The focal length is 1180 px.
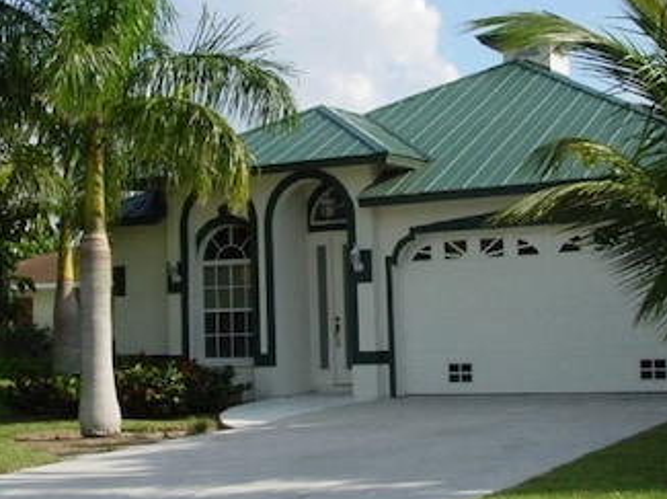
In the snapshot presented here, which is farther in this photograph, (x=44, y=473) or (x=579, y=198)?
(x=44, y=473)

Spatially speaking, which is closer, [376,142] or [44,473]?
[44,473]

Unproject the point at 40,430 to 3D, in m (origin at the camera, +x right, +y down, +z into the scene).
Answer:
(-3.72, 2.28, 15.56)

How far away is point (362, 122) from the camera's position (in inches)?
747

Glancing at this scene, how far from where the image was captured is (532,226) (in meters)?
16.4

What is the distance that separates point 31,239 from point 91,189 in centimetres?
416

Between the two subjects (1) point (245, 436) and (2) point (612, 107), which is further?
(2) point (612, 107)

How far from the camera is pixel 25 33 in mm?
13380

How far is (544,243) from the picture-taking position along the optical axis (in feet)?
53.6

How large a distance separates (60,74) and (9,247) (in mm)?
5531

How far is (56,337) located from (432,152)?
23.5 feet

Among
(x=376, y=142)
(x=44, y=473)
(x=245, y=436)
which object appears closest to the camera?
(x=44, y=473)

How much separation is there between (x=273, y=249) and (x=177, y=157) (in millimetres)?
4530

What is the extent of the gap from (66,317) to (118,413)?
622 cm

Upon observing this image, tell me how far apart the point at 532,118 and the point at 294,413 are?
5.92 meters

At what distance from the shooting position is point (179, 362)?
17.1 m

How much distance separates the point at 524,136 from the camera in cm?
1739

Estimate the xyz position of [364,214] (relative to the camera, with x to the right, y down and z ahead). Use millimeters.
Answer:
(455, -516, 17341)

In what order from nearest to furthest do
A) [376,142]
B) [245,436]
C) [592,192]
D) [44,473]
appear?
[592,192]
[44,473]
[245,436]
[376,142]

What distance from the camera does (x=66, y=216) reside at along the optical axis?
1768cm

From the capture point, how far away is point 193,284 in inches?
752

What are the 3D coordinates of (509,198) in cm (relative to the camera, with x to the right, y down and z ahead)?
(243, -70, 1607)

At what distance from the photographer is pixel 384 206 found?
56.2 ft
